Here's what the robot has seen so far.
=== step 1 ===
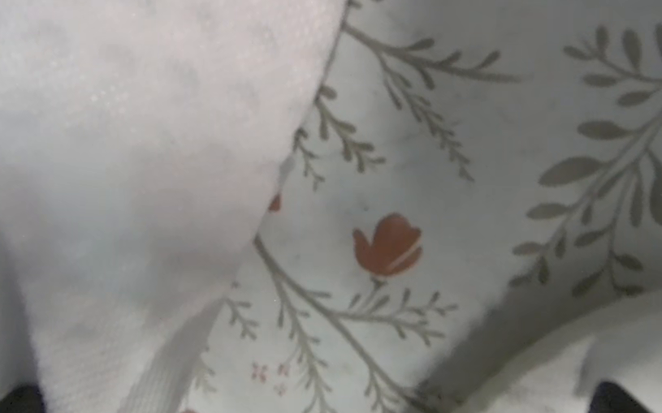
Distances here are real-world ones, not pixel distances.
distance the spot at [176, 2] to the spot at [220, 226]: 3.4 cm
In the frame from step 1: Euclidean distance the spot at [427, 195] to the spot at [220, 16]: 4.4 cm
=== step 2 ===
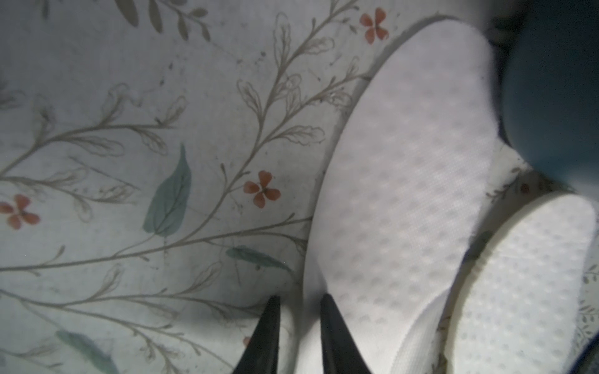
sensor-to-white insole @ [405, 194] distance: 9.5 cm
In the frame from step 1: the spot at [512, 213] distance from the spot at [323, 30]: 4.5 cm
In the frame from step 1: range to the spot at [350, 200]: 9.2 cm
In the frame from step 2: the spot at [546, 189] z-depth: 10.6 cm
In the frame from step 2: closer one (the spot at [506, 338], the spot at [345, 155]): the spot at [345, 155]
